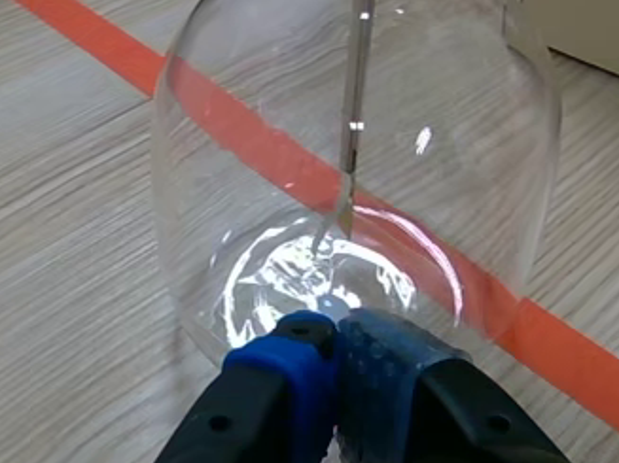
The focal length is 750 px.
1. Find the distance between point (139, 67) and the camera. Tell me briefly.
Depth: 30.0 cm.
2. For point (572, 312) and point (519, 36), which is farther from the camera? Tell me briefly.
Point (572, 312), it's more distant.
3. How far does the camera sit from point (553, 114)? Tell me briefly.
I'd estimate 16.0 cm.
